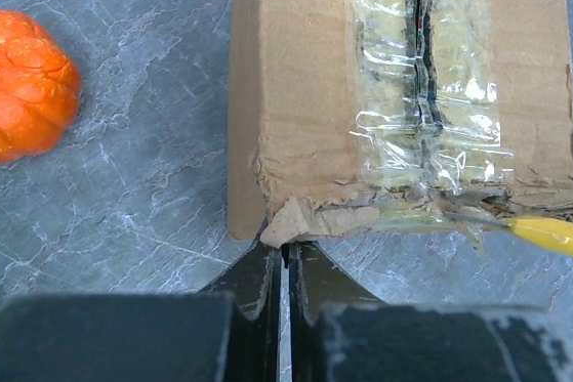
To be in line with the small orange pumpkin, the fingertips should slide 12.4 centimetres left.
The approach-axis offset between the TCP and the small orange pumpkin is 6.9 centimetres.
